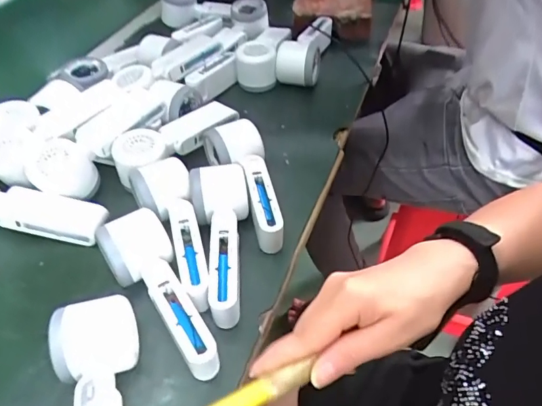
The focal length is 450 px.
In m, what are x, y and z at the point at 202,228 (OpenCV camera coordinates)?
(-0.064, 0.024, 0.425)

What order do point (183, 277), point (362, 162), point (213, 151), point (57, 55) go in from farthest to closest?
point (57, 55)
point (362, 162)
point (213, 151)
point (183, 277)

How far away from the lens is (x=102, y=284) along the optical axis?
424 mm

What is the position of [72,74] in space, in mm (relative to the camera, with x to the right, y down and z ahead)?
(-262, -169, 603)

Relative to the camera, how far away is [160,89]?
559mm

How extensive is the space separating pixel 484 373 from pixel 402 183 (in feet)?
2.09

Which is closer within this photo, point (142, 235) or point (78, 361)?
point (78, 361)

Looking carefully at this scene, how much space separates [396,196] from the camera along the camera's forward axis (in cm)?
87.6

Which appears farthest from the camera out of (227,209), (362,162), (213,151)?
(362,162)

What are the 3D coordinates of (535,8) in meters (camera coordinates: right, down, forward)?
(0.322, -0.237, 0.538)

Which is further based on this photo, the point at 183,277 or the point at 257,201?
the point at 257,201

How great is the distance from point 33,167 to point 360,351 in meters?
0.38

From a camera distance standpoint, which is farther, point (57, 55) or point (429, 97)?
point (57, 55)

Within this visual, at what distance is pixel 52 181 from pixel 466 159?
2.049 ft

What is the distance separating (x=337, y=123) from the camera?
0.65 meters

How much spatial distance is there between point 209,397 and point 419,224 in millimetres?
714

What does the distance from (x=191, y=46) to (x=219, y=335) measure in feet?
1.46

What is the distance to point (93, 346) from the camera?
348 millimetres

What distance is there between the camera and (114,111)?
0.54 metres

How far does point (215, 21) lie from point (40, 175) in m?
0.40

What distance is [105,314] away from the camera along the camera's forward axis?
0.36m

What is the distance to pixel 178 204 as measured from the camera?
1.464 feet

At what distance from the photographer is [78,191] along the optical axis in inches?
19.06
